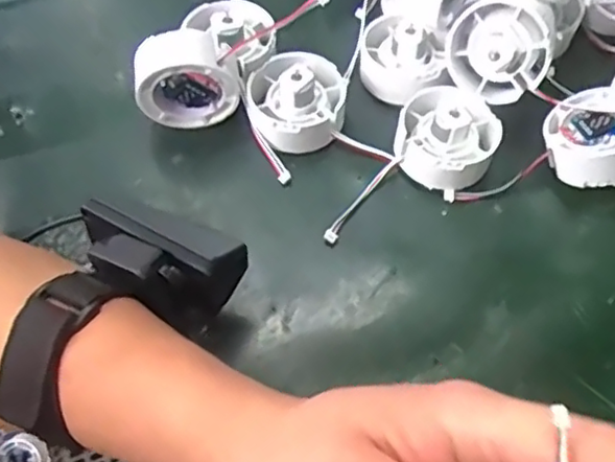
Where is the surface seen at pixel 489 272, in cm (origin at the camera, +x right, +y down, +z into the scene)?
(9.3, 2.1, 33.6)

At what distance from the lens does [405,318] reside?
1.056 ft

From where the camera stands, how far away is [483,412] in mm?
176

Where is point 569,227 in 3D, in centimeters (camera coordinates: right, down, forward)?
(14.2, -0.2, 35.4)

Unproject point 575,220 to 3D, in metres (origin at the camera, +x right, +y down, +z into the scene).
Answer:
(0.147, -0.006, 0.357)

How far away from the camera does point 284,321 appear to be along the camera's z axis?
0.325 m

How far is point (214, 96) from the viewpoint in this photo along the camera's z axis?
1.214ft

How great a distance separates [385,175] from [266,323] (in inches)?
4.25

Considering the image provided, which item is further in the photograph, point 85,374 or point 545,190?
point 545,190

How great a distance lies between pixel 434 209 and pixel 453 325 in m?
0.068

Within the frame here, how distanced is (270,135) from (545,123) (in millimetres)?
151

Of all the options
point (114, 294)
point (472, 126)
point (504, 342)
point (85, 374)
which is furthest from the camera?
point (472, 126)

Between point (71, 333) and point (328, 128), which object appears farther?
point (328, 128)

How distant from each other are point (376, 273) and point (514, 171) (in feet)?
0.325

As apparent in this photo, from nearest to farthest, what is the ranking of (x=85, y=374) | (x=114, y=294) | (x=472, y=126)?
(x=85, y=374) → (x=114, y=294) → (x=472, y=126)

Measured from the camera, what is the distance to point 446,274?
0.335 meters

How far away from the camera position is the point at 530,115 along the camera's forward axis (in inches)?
14.10

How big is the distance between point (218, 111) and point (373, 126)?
0.297 feet

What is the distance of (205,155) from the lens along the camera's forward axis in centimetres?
38.5

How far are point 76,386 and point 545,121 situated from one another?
27.1 cm

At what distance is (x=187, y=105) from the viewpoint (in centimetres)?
37.3

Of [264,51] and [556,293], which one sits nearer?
[556,293]

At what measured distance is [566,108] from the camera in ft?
1.192
